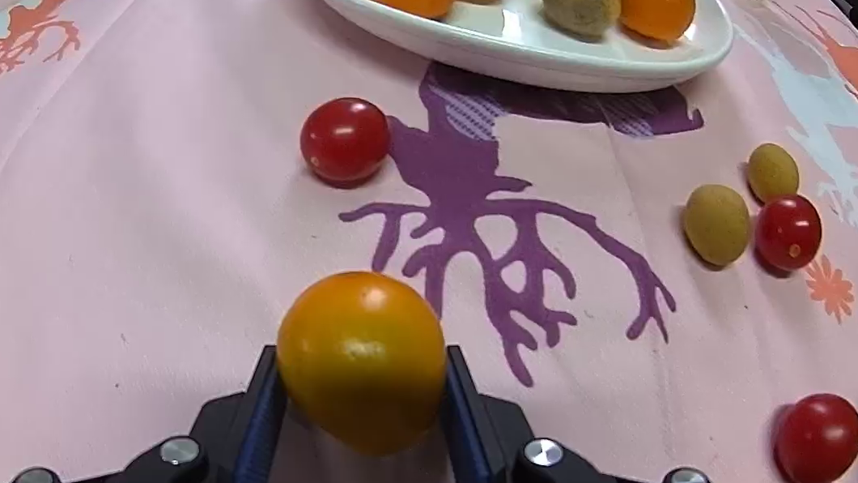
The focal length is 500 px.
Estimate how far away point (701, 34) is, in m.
0.212
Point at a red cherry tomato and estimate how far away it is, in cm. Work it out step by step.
Position in the image: (343, 134)
Edges: (305, 161), (386, 120)
Apparent size = √((386 - 305)² + (161 - 120)²) = 91 px
Actual size ≈ 3.0 cm
Depth = focal length × actual size / apparent size = 500 × 3.0 / 91 = 16.5 cm
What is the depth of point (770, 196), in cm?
16.0
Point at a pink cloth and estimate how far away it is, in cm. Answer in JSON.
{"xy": [56, 233], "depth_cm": 15.5}
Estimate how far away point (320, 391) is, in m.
0.098
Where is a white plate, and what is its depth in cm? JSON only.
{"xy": [550, 61], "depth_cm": 16.2}
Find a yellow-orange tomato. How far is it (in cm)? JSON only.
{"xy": [361, 344], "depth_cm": 9.8}
